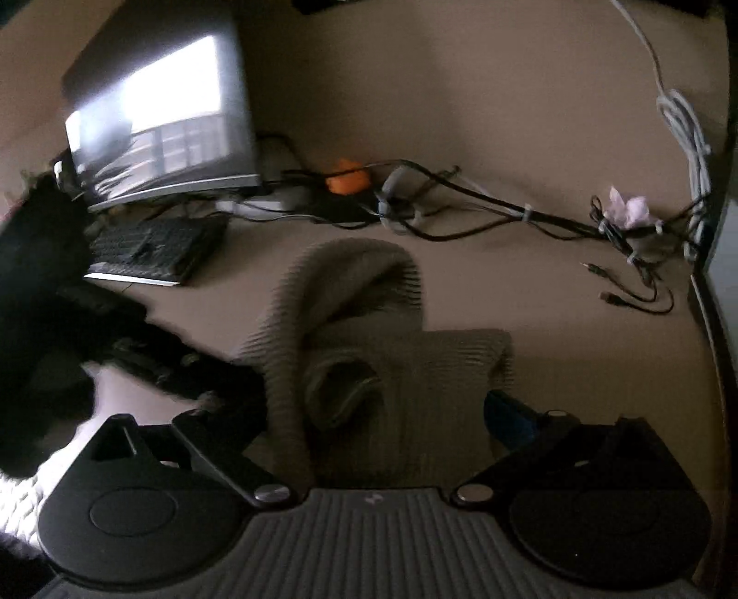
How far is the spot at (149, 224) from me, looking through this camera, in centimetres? about 53.5 centimetres
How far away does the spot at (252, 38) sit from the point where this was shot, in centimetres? about 36.6 centimetres
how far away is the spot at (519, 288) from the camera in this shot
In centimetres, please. about 31.1 centimetres
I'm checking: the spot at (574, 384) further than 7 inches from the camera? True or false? true
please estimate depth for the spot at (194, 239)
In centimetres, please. about 44.5 centimetres
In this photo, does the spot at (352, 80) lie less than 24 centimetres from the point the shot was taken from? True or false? false
